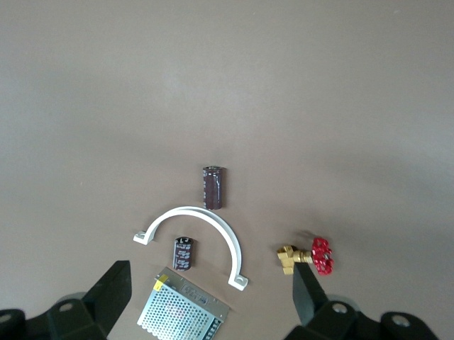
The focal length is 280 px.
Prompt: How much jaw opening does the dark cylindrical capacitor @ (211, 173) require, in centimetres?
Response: 2.6 centimetres

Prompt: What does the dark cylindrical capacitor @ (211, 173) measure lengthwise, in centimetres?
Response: 6.4 centimetres

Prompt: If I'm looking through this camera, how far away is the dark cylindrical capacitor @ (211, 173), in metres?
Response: 0.400 metres

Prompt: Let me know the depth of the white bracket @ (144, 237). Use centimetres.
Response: 45.8 centimetres

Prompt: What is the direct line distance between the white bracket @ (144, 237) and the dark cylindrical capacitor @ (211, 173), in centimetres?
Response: 16.9 centimetres

